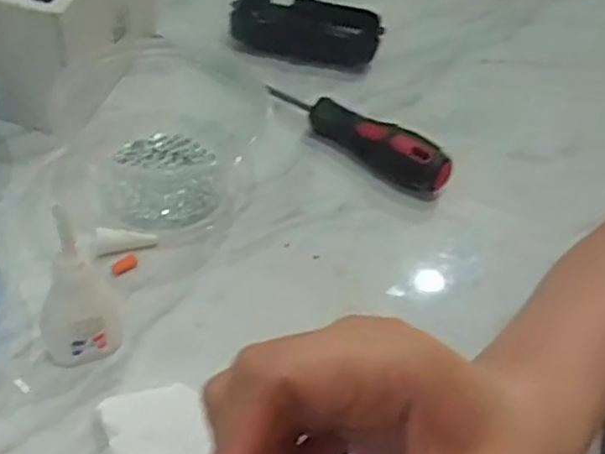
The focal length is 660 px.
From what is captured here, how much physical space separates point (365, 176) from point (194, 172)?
10.5cm

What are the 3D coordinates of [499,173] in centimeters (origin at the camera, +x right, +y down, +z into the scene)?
(12.7, -3.5, 44.6)

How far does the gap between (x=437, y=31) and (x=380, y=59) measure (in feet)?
0.21

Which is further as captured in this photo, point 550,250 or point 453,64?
point 453,64

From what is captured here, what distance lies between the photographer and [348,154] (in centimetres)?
42.5

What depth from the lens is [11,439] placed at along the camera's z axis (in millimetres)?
271

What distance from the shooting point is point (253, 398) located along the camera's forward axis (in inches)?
6.69

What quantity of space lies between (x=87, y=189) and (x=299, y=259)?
12.7cm

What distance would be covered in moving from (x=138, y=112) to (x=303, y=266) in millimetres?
152

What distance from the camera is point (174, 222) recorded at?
14.27 inches

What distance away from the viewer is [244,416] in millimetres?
169

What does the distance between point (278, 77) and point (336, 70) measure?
0.05 metres

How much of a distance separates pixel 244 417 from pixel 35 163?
0.27m

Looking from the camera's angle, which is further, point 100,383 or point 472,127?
point 472,127

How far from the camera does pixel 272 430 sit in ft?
0.56

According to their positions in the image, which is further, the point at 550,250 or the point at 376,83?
the point at 376,83

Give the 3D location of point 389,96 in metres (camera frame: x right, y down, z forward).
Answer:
(0.061, -0.092, 0.477)

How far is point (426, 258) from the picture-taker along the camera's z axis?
379 mm

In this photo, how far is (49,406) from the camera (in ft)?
0.94

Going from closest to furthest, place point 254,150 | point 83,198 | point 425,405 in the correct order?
point 425,405 < point 83,198 < point 254,150

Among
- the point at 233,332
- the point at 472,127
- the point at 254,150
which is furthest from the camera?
the point at 472,127

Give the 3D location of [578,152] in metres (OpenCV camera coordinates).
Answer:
(0.184, -0.050, 0.466)

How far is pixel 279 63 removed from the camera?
48.5cm
